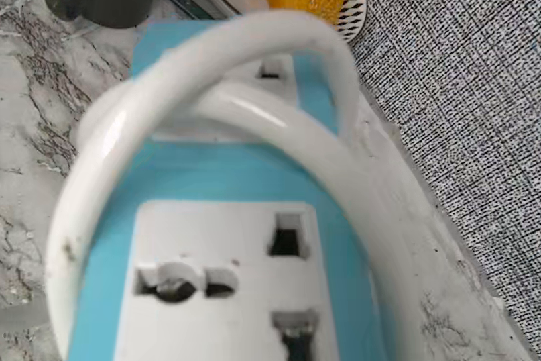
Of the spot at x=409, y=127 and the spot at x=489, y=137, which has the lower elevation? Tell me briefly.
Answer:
The spot at x=409, y=127 is lower.
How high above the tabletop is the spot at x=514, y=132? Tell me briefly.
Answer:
Its height is 10 centimeters.
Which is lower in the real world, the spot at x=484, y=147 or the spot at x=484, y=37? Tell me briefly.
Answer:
The spot at x=484, y=147 is lower.
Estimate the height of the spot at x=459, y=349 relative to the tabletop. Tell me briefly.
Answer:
It's 0 centimeters up.
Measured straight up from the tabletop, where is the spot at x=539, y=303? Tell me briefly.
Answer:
It's 4 centimeters up.
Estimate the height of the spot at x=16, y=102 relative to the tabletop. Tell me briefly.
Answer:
Its height is 0 centimeters.
